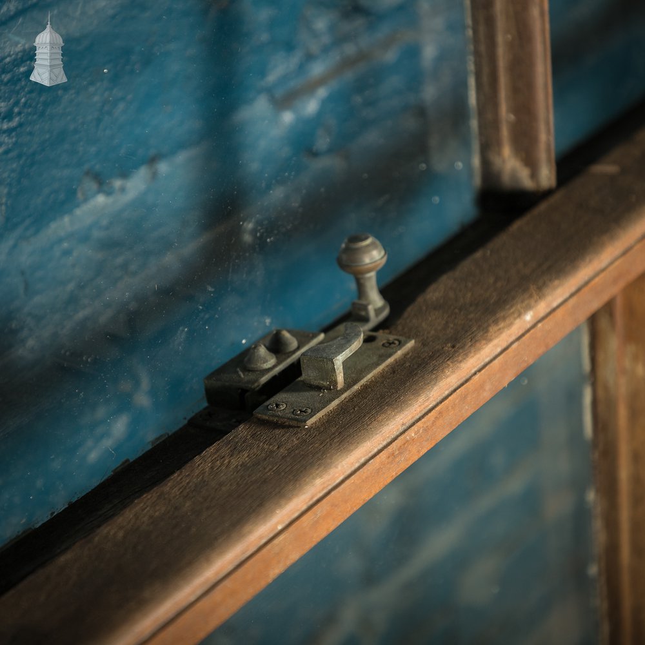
From the lens, the brass window latch is about 49.3 cm away.
From the lens, the latch strike plate is about 50.6 cm away.
From the lens, the latch knob seen at column 364, row 271 is about 52.0 cm away.
From the lens, the spot at pixel column 205, row 57 is about 49.4 cm away.
From the lens, the spot at pixel column 172, row 24 is about 48.2 cm away.
From the lens, the spot at pixel column 273, row 262 is about 54.0 cm away.
Seen from the camera, the spot at pixel column 77, row 193 lies at a depth of 46.6 cm.
The distance from the brass window latch seen at column 314, row 361 to the latch strike plate seen at column 354, row 376 is 2.0 cm.
